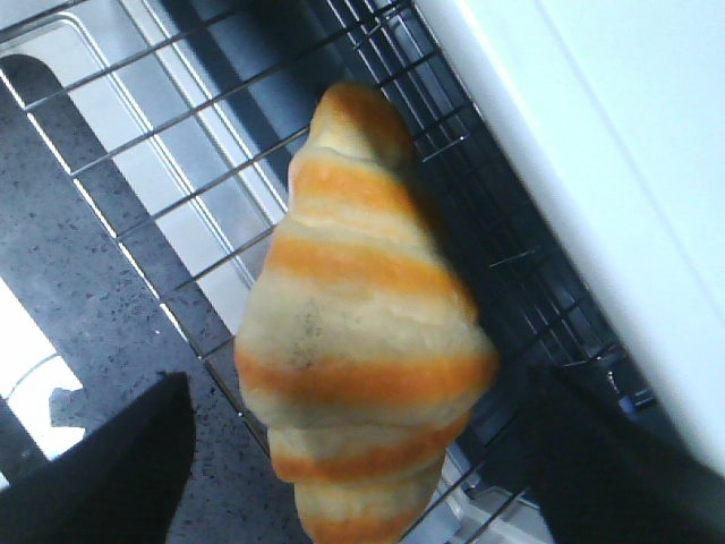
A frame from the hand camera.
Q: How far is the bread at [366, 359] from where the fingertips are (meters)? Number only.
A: 0.029
